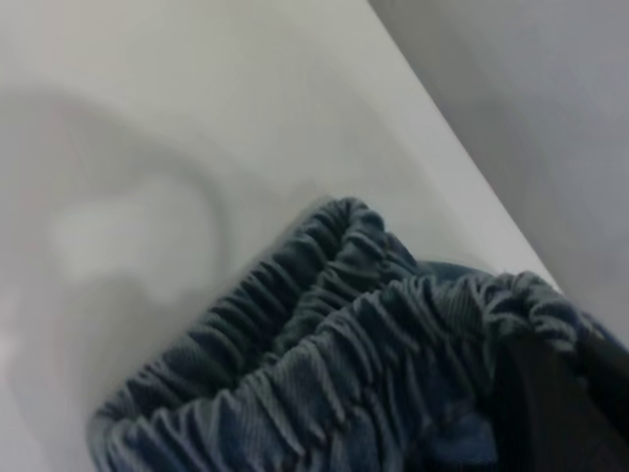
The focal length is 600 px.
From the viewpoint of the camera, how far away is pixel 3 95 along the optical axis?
17.5cm

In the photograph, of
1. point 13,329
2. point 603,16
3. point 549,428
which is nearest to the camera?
point 549,428

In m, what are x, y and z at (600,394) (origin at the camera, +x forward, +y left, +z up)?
(0.099, -0.045, -0.025)

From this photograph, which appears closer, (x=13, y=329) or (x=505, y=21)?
(x=13, y=329)

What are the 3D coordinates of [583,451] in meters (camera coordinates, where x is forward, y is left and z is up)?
(0.083, -0.036, -0.028)

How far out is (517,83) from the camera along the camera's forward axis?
0.355m

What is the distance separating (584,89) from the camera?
33.8 cm

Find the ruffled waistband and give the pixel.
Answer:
[324, 324]

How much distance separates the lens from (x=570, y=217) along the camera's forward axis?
388mm

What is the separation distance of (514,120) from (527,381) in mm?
296

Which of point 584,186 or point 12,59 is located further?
point 584,186

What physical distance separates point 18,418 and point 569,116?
0.316 meters

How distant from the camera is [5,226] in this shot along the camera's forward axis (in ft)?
0.550

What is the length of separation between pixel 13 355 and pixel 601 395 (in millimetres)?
143

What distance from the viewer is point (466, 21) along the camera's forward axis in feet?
1.144

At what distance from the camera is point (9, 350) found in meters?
0.162

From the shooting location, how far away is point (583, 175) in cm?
36.7

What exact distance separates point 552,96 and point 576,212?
78 mm
